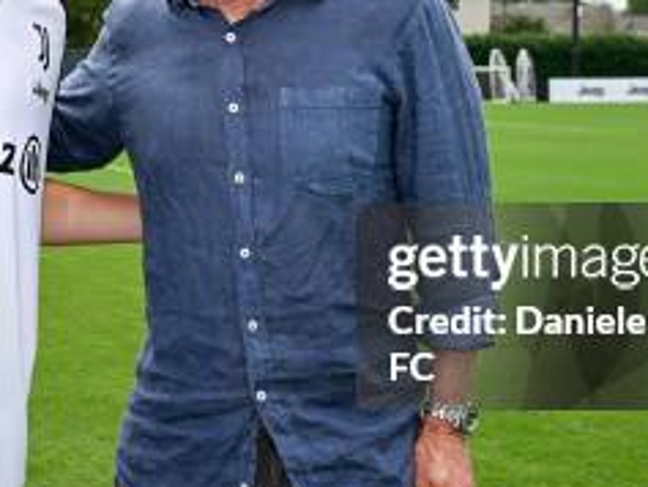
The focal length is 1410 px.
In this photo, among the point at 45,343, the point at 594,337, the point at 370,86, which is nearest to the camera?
the point at 370,86

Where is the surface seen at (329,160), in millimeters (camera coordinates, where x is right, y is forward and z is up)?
(10, 2657, 157)

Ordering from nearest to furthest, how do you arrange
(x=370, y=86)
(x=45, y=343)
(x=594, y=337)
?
(x=370, y=86) → (x=594, y=337) → (x=45, y=343)

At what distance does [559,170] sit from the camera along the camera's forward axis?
19638 mm

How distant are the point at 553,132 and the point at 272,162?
87.2 ft

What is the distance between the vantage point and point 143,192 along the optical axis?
2783 mm

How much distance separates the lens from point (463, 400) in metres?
2.76

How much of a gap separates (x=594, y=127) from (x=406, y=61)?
93.8 ft

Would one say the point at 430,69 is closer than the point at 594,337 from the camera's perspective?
Yes

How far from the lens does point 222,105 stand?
8.70 ft

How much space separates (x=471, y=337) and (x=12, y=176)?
907 mm

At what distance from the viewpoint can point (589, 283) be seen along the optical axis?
435cm

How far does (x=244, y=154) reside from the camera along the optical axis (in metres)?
2.65

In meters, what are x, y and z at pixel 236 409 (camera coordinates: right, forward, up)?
(-0.16, 2.67, -0.31)

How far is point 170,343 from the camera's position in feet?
8.98

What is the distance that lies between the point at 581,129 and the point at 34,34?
2767 cm

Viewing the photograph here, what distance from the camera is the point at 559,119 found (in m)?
34.7

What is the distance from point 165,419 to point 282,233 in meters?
0.43

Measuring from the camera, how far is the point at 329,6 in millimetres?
2690

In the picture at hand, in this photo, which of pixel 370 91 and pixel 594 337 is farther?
pixel 594 337

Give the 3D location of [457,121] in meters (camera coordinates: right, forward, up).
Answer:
(0.25, 2.68, 0.23)

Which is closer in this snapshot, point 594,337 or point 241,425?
point 241,425

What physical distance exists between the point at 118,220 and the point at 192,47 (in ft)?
1.82
